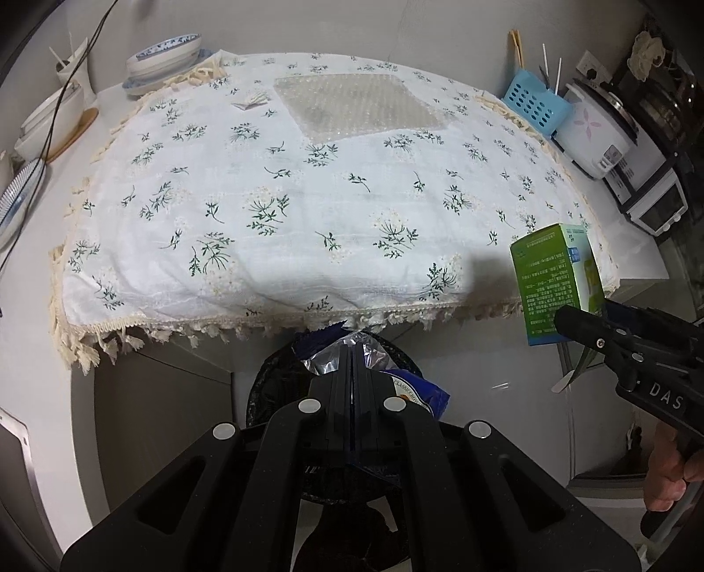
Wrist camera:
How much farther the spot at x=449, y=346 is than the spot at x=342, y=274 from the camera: 92.0 cm.
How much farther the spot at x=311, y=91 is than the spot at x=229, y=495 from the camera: 27.7 cm.
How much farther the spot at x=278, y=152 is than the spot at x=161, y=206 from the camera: 5.1 cm.
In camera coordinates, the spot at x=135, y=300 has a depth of 17.5 cm.
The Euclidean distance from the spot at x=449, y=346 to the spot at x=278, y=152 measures 109.0 cm.
